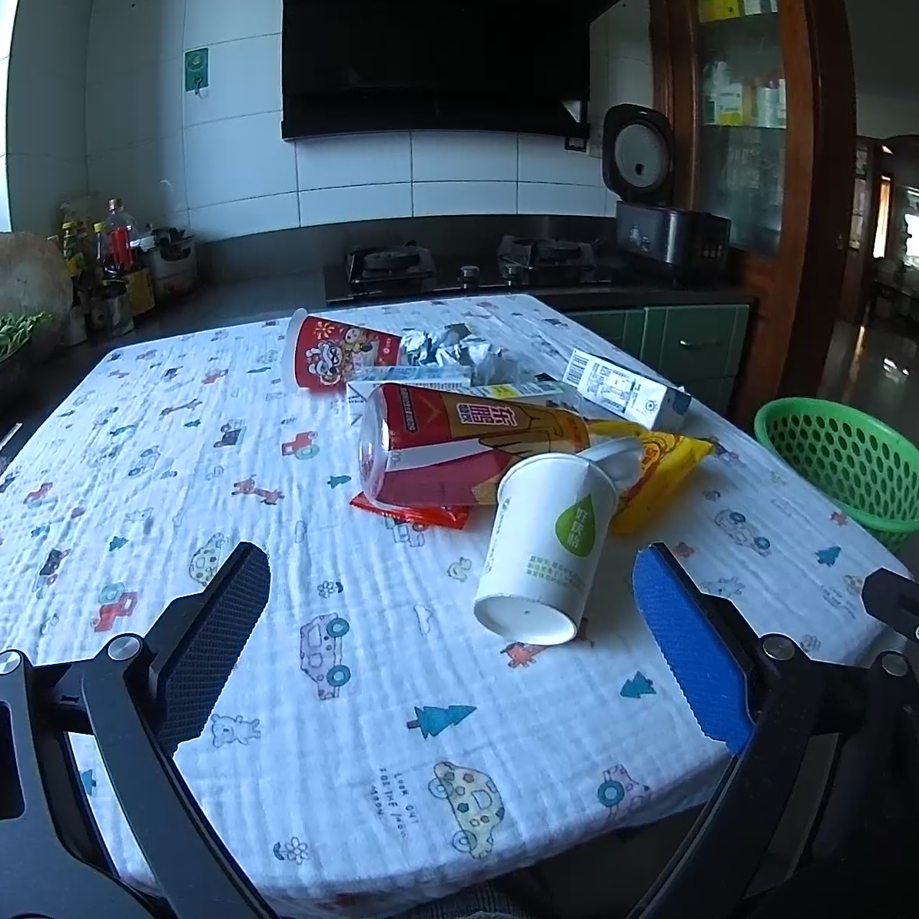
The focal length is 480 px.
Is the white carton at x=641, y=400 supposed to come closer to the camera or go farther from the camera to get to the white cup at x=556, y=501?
closer

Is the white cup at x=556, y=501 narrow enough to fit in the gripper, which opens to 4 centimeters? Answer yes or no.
no

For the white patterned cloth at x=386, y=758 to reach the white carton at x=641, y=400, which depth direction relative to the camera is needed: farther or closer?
farther

